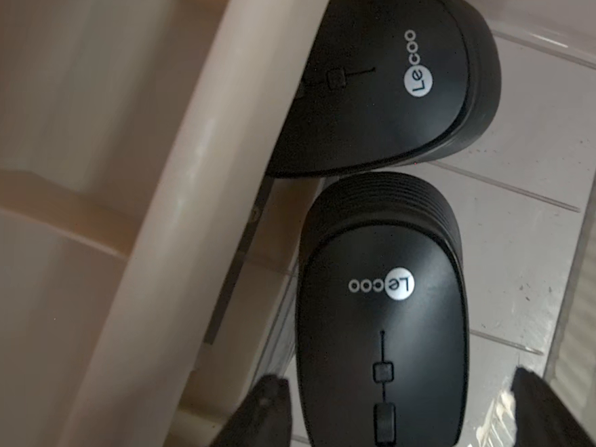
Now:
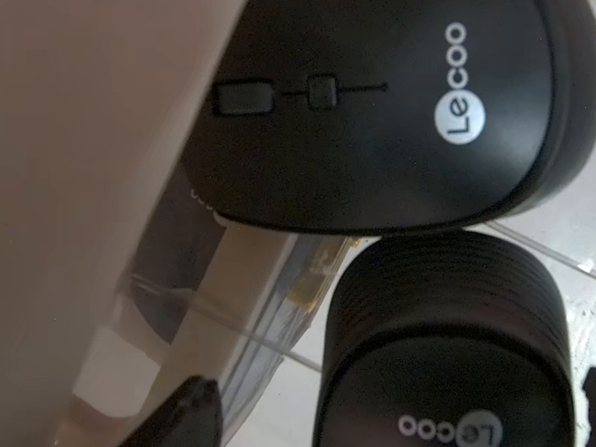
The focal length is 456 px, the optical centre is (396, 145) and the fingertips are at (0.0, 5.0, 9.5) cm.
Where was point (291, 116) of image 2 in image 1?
[318, 96]
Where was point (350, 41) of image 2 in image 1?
[351, 47]
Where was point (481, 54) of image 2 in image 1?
[425, 45]
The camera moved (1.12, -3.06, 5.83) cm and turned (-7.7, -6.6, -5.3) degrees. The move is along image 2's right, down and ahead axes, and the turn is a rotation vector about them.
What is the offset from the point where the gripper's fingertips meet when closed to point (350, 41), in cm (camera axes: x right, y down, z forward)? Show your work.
In image 1: (351, 47)
Lens distortion: small, but non-square pixels can throw off triangulation
Depth ≈ 9.1 cm
Right of the camera ≈ -0.9 cm
Down from the camera ≈ -1.9 cm
From the fingertips = (right, down, depth) - fingertips = (-0.9, -1.9, 9.1) - (0.0, 5.0, 9.5) = (-0.9, -6.9, -0.4) cm
Between the fingers? no
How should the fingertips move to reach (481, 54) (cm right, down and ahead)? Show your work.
In image 1: (425, 45)
Lens distortion: small, but non-square pixels can throw off triangulation
Depth ≈ 8.8 cm
Right of the camera ≈ 1.6 cm
Down from the camera ≈ -1.6 cm
From the fingertips = (right, down, depth) - fingertips = (1.6, -1.6, 8.8) - (0.0, 5.0, 9.5) = (1.6, -6.6, -0.7) cm
Between the fingers? no
